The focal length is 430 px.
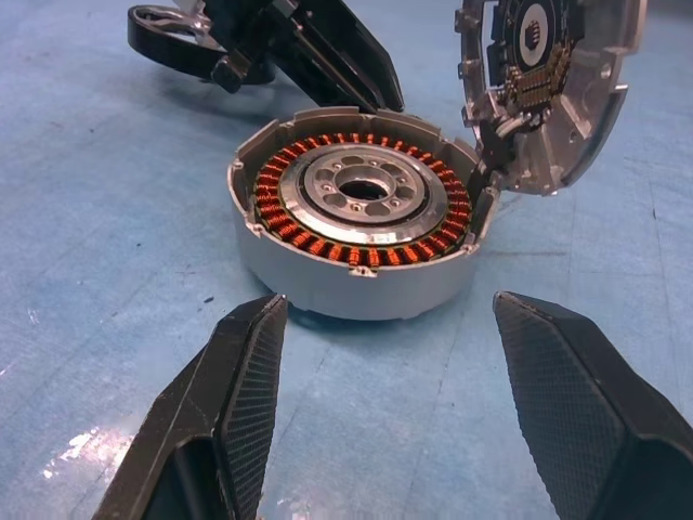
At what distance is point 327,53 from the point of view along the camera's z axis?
20.7 centimetres

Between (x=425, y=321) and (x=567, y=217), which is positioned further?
(x=567, y=217)

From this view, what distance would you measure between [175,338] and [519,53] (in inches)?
5.77

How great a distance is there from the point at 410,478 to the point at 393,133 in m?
0.137

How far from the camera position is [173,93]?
0.814 feet

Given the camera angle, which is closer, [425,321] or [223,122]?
[425,321]

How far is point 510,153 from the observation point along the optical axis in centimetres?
14.3

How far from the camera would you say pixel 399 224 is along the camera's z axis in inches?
5.83

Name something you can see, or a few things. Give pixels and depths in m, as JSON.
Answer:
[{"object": "spoked rotor", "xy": [164, 31], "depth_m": 0.225}]

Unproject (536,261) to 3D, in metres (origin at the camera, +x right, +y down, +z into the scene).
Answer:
(0.082, 0.000, 0.181)

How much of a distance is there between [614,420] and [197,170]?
0.623ft

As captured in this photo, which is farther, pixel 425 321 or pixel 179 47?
pixel 179 47

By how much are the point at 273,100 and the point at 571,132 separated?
0.185 m

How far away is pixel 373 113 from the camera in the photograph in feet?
0.681

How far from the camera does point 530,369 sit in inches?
3.44

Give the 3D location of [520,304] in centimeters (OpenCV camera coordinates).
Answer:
(3.9, 0.9, 9.4)

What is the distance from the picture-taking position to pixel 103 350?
0.138 m

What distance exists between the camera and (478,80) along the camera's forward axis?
0.537 ft
